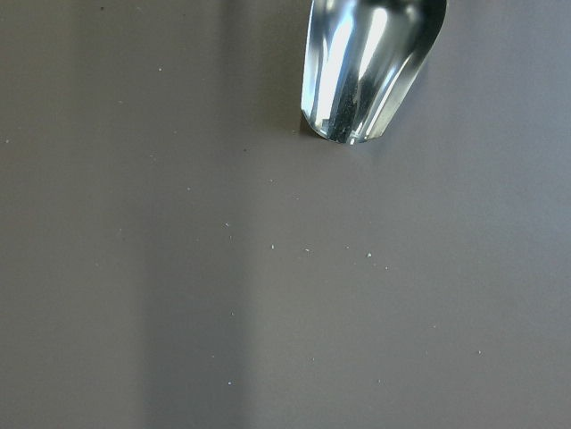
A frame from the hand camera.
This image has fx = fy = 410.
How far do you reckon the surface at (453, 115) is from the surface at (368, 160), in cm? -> 7.8 cm
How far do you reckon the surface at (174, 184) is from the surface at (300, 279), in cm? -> 13.2 cm
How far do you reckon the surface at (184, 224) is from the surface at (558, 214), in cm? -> 31.1 cm
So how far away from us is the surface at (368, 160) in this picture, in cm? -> 34.2 cm
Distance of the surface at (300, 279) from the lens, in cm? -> 34.7 cm
